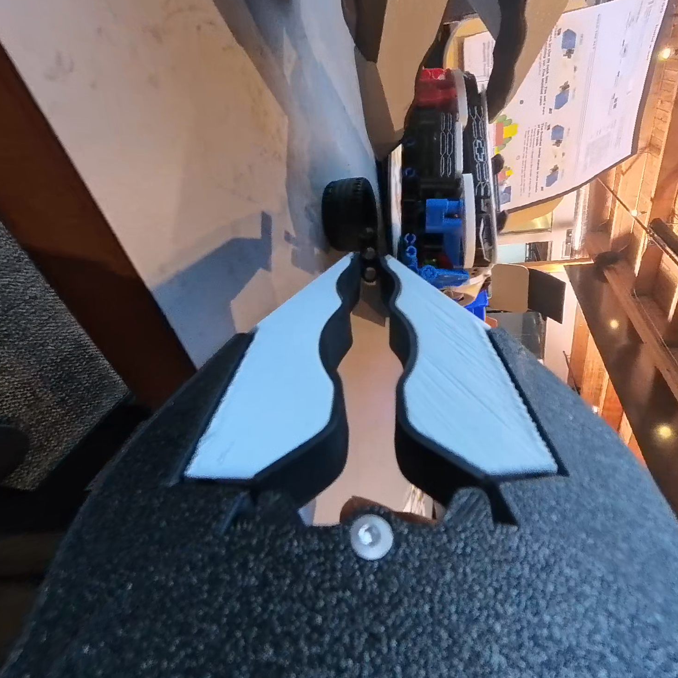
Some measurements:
which one is more distant the surface at 142,319 or the surface at 10,477
Comparing how far the surface at 142,319 and the surface at 10,477 are from the camera, the farther is the surface at 10,477.
So is the surface at 2,538 further from the camera than 8 cm, would you say?
Yes
What depth does the camera see the surface at 482,12 at in cm?
The depth at the surface at 482,12 is 15.7 cm.
How much farther from the camera is the surface at 536,186 than the surface at 416,65 in cm?
Compared with the surface at 416,65, the surface at 536,186 is farther from the lens by 48.5 cm.
How far are the surface at 2,538 and the surface at 482,389 from each other in cm?
The surface at 2,538 and the surface at 482,389 sit about 12.9 cm from each other.
Is the surface at 482,389 at less than 20 cm from the camera?
Yes
